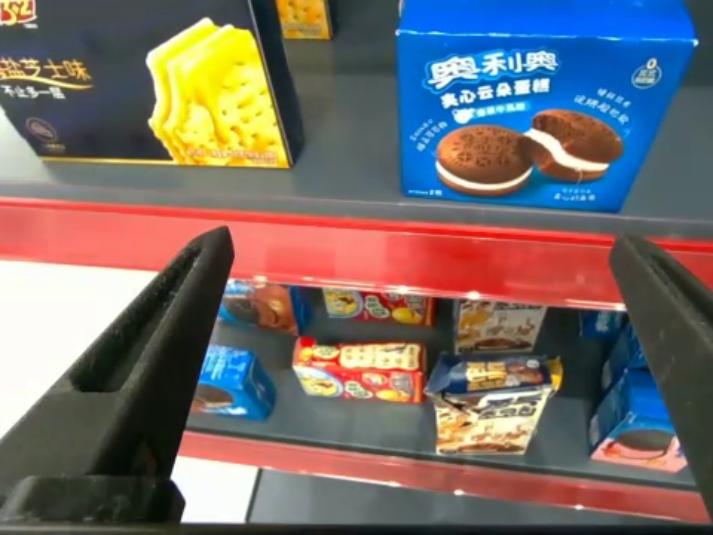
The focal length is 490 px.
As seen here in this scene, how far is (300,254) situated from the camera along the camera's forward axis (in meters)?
0.283

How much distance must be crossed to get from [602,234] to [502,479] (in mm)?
411

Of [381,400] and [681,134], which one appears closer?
[681,134]

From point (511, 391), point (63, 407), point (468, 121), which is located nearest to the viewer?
point (63, 407)

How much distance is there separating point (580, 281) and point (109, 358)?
240mm

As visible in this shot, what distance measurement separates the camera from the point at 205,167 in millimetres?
298

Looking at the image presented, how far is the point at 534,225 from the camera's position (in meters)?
0.257

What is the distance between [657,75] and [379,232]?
14.6 cm

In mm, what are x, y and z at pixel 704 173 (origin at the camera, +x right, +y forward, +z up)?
(197, 262, 53)

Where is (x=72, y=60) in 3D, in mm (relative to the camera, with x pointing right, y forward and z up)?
(-146, 258, 107)

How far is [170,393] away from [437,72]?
18.2 centimetres

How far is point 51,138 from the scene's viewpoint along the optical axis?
0.300 metres

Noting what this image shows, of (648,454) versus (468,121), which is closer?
(468,121)

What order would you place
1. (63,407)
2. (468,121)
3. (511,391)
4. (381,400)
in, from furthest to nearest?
(381,400) → (511,391) → (468,121) → (63,407)

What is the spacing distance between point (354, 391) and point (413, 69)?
45.4cm

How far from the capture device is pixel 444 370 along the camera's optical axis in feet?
1.590

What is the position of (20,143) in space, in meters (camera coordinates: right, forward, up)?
(-0.216, 0.323, 0.080)

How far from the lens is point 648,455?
509 millimetres

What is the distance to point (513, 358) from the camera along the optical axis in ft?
1.591

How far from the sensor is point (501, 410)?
1.597 feet

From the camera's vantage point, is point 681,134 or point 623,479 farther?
point 623,479

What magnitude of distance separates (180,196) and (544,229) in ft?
0.673

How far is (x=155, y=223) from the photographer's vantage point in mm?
287
